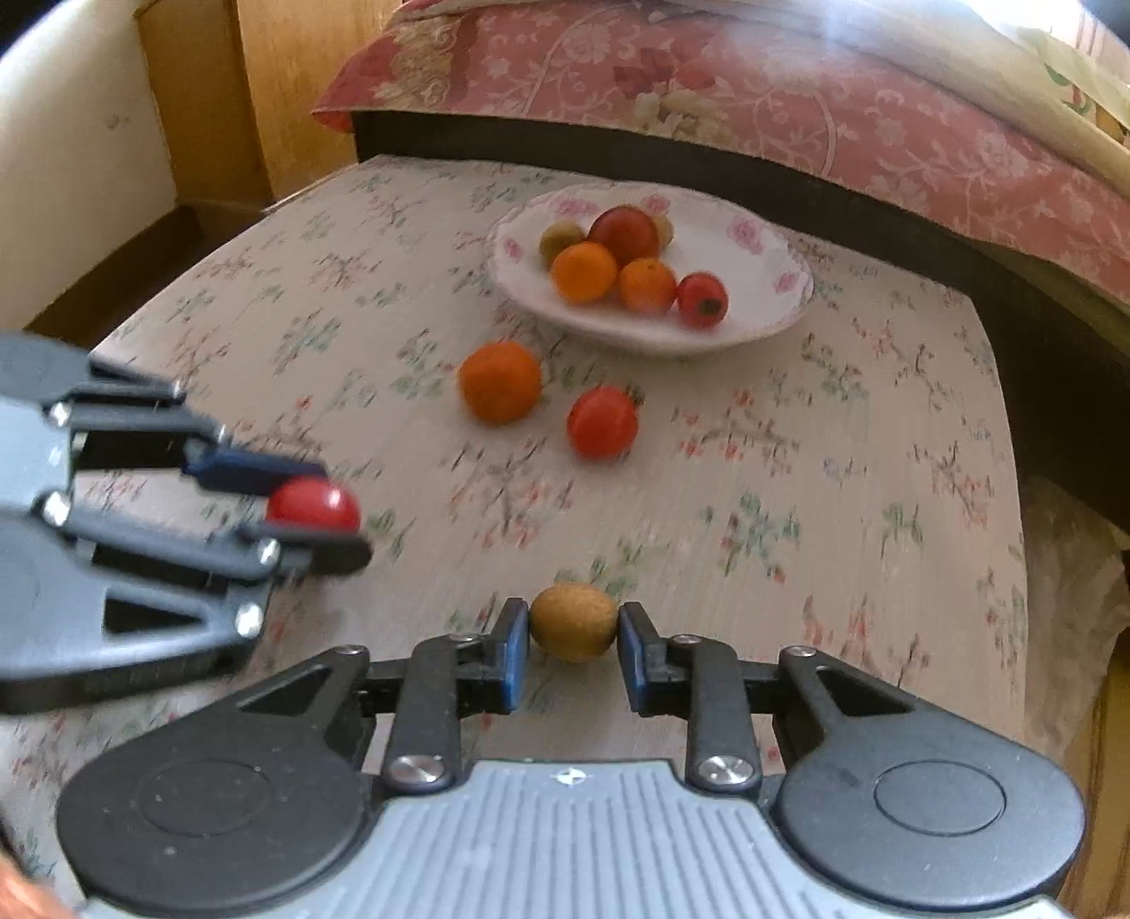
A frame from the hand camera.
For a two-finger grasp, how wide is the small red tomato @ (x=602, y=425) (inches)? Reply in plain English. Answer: From the image, the width of the small red tomato @ (x=602, y=425) is estimated at 1.1 inches.
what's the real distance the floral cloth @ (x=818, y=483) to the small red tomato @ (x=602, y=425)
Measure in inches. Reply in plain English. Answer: The straight-line distance between the floral cloth @ (x=818, y=483) and the small red tomato @ (x=602, y=425) is 3.9 inches.
